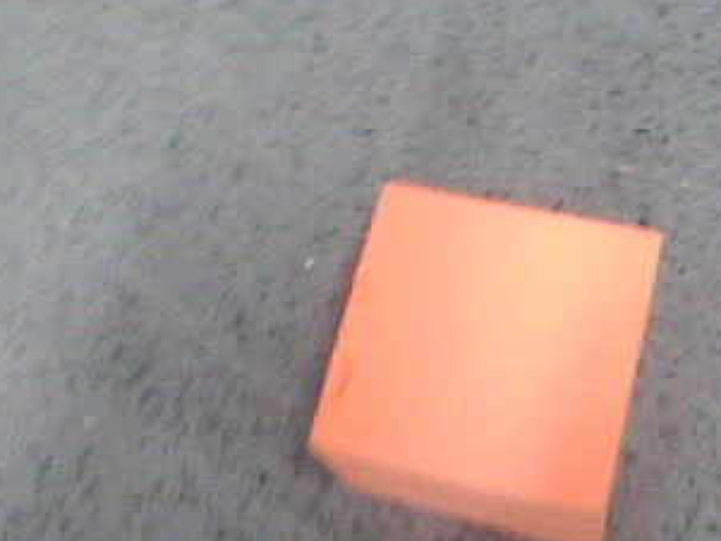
**What's the range from the camera to the orange cube at (494,360), in inches?**
10

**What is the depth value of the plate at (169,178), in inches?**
not found

